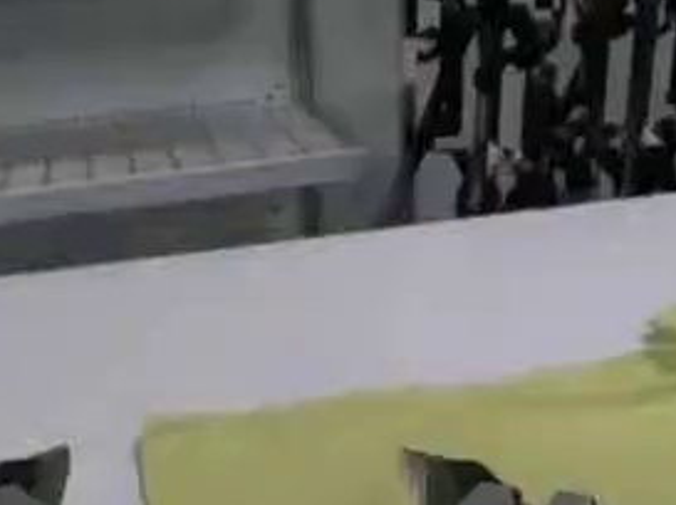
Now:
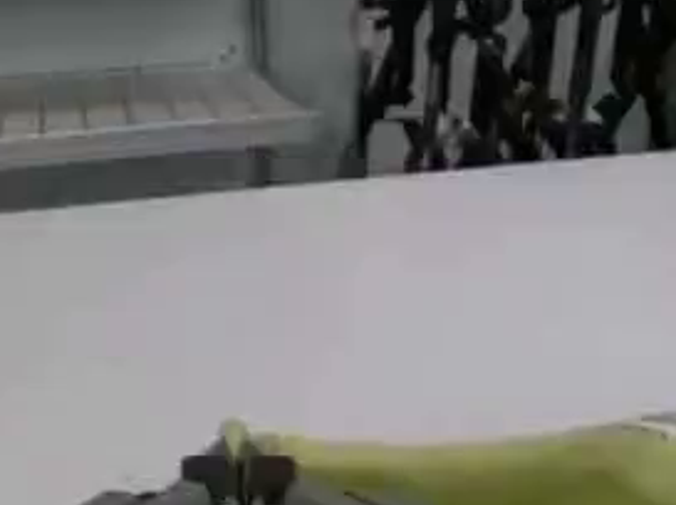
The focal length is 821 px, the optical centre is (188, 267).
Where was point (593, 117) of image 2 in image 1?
[651, 140]
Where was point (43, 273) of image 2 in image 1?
[91, 331]
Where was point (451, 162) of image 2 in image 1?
[504, 192]
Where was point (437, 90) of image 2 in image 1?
[485, 121]
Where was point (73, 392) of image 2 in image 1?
[121, 457]
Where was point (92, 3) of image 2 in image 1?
[139, 47]
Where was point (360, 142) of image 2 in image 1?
[409, 175]
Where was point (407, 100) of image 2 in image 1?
[456, 130]
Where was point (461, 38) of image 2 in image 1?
[509, 69]
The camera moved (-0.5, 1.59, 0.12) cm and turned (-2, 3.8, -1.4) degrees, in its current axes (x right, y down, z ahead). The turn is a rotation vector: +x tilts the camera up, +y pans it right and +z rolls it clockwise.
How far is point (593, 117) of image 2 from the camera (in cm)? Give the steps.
Same point in image 1: (651, 140)
Lens distortion: small
Corrected for the turn = (651, 140) rotated by (2, -3.8, 1.4) degrees = (587, 126)
Disparity in y = 126 − 117 = 9 px, too small to triangulate
Depth ≈ 138.5 cm
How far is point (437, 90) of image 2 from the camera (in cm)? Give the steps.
Same point in image 1: (485, 121)
Lens distortion: small
Corrected for the turn = (485, 121) rotated by (2, -3.8, 1.4) degrees = (430, 101)
Disparity in y = 101 − 90 = 11 px
Pixels from centre = 101 − 267 = -166 px
Depth = (focal length × move down − pixels from centre × move ahead) ÷ disparity = (821 × 1.59 − (-166) × 0.12) ÷ 11 = (1305.39 − (-19.92)) ÷ 11 = 1325.31 ÷ 11 = 120.5 cm
